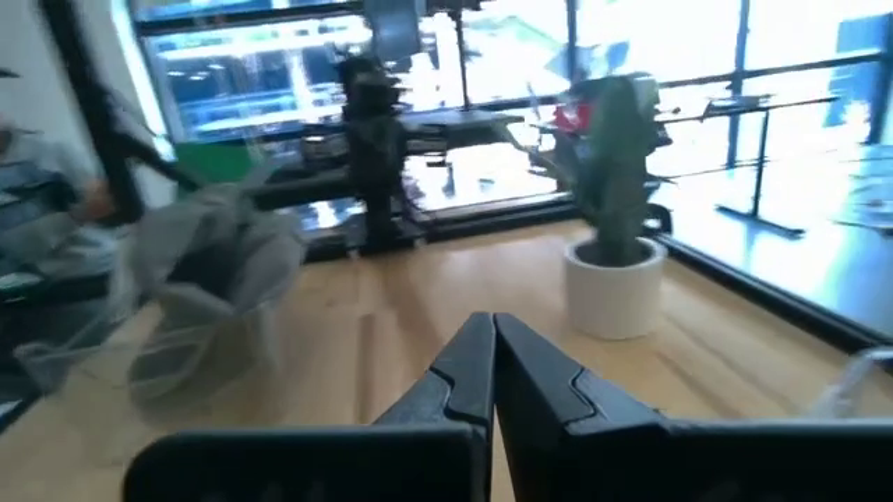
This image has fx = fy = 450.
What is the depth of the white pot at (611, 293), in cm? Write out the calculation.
Actual size ≈ 8.5 cm
Edge pixels: (565, 289), (660, 289)
Size in the image = 660 − 565 = 95 px
Distance from the camera = focal length × actual size ÷ size in the image = 450 × 8.5 ÷ 95 = 40.3 cm
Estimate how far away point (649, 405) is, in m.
0.338
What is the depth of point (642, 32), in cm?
332.3
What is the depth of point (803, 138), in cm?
353.8
